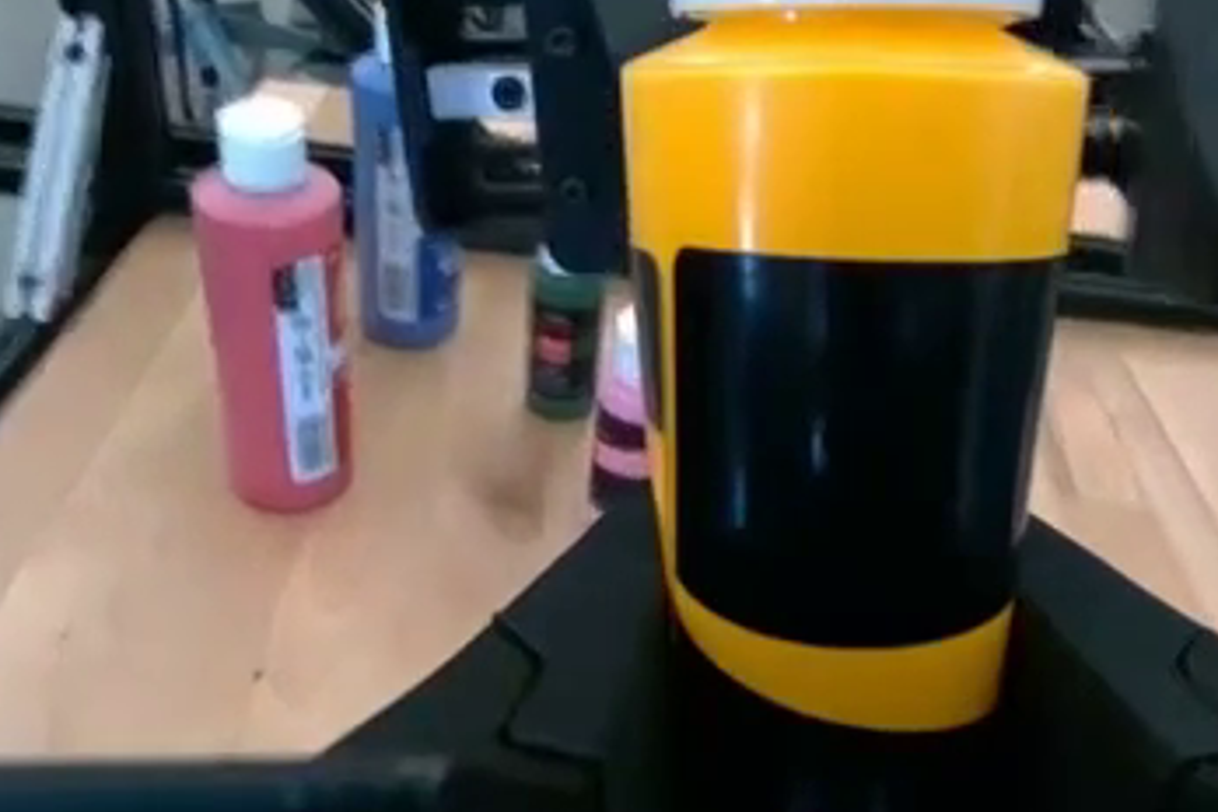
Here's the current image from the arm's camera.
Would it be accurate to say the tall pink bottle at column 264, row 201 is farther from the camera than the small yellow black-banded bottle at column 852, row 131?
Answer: yes
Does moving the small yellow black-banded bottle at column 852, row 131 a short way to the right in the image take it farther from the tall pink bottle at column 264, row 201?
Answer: yes
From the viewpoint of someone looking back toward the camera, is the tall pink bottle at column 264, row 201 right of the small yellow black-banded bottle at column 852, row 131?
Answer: yes
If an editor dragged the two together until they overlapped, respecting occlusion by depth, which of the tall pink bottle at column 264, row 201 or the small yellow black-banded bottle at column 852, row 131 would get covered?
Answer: the tall pink bottle
